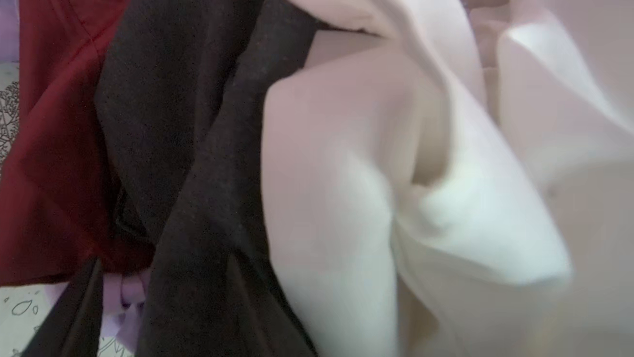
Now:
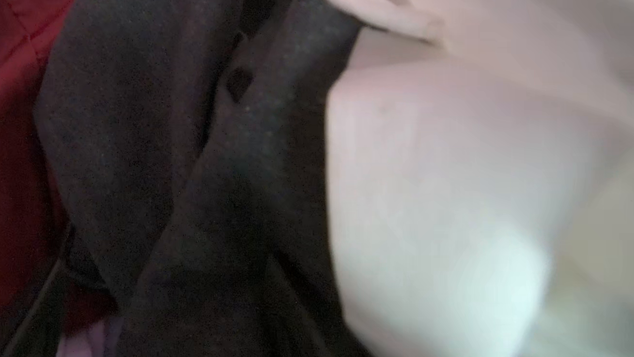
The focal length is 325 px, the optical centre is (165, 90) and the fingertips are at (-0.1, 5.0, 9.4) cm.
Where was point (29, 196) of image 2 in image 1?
[93, 160]
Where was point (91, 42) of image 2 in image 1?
[137, 43]
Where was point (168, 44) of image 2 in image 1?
[198, 43]
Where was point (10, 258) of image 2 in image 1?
[80, 205]
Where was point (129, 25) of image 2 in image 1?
[167, 29]
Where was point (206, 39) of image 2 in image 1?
[222, 38]
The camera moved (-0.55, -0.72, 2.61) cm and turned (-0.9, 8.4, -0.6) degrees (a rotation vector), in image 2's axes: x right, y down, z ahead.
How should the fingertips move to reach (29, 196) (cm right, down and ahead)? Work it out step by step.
Same point in image 1: (93, 160)
Lens distortion: small
Corrected for the turn = (93, 160) rotated by (0.9, -8.4, 0.6) degrees = (41, 157)
Shift in y = 157 − 196 = -39 px
Pixels from centre = 157 − 90 = 67 px
Depth = (focal length × move down − pixels from centre × move ahead) / shift = (325 × (-0.72) − 67 × 2.61) / (-39) = (-234 − 174.87) / (-39) = -408.87 / (-39) = 10.5 cm
Right of the camera ≈ -4.4 cm
Down from the camera ≈ 3.2 cm
Offset = (right, down, depth) − fingertips = (-4.4, 3.2, 10.5) − (-0.1, 5.0, 9.4) = (-4.3, -1.8, 1.1) cm
Between the fingers? no
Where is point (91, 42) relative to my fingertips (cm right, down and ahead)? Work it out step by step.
Same point in image 1: (137, 43)
Lens distortion: small, but non-square pixels can throw off triangulation
Depth ≈ 9.7 cm
Right of the camera = (x − centre x) × depth / focal length = (91 − 165) × 9.7 / 325 = -2.2 cm
Down from the camera = (y − centre y) × depth / focal length = (42 − 90) × 9.7 / 325 = -1.4 cm
Offset = (right, down, depth) − fingertips = (-2.2, -1.4, 9.7) − (-0.1, 5.0, 9.4) = (-2.1, -6.4, 0.3) cm
Between the fingers? no
